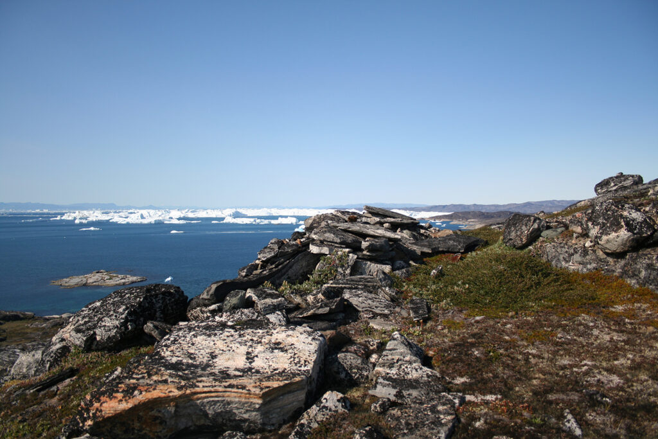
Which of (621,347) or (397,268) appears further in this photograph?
(397,268)

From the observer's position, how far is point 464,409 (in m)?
9.05

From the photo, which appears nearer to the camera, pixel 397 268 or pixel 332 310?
pixel 332 310

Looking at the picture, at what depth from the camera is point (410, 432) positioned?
8.27 metres

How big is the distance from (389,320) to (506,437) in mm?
8241

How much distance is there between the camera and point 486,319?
1500cm

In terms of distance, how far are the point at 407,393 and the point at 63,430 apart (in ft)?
31.5

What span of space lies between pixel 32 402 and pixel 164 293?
5888mm

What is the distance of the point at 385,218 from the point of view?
1135 inches

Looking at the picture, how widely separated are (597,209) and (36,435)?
27.0 m

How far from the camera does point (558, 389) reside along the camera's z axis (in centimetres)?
961

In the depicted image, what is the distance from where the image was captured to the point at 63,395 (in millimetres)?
11430

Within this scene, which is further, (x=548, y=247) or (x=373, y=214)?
(x=373, y=214)

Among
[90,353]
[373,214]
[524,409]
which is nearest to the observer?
[524,409]

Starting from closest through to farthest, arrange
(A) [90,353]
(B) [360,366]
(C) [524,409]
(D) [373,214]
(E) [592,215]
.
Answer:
(C) [524,409] → (B) [360,366] → (A) [90,353] → (E) [592,215] → (D) [373,214]

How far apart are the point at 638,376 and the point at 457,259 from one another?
1469 centimetres

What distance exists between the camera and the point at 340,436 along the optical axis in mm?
8484

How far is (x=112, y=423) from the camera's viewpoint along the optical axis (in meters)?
8.60

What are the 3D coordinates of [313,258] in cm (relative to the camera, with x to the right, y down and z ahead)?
(-105, 258, 2195)

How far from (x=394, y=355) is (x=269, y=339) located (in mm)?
4438

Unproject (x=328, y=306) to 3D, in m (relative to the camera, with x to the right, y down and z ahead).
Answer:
(-0.02, 4.20, 15.88)

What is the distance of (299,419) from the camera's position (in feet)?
30.1

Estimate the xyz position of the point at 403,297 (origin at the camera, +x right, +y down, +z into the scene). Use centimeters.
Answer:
(416, 436, 1841)
